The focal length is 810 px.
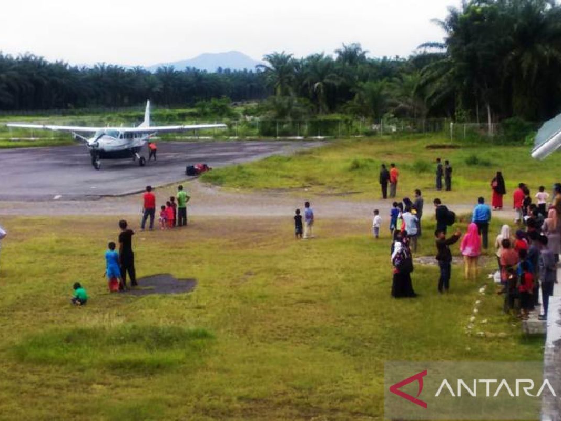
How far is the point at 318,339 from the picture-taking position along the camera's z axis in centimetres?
1177

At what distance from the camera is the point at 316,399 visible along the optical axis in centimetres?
921

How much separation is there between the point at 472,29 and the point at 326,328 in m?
42.0

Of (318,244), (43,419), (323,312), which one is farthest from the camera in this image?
(318,244)

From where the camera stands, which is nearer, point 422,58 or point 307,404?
point 307,404

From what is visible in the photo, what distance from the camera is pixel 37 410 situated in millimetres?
8946

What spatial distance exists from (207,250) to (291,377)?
9607 mm

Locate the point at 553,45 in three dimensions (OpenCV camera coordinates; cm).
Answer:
(1693, -1023, 5015)

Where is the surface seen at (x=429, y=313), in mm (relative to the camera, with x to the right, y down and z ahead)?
(2391, 1654, 12945)

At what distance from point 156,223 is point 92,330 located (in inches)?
477

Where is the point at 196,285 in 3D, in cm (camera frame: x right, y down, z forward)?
(-161, 144, 1552)

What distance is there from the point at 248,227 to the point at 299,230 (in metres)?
2.61

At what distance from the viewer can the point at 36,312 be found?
1360cm

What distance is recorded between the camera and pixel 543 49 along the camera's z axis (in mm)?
48807

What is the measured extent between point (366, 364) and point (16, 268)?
9656 mm

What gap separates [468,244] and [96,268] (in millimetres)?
7823

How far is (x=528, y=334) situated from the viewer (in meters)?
11.4

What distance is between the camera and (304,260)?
58.2 feet

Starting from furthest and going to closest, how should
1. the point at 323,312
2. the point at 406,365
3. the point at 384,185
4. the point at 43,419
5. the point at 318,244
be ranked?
the point at 384,185 > the point at 318,244 > the point at 323,312 > the point at 406,365 > the point at 43,419

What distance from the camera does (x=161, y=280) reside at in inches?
632

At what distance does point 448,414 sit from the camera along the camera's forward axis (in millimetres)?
8445

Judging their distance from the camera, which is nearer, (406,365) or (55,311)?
(406,365)

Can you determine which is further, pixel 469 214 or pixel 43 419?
pixel 469 214
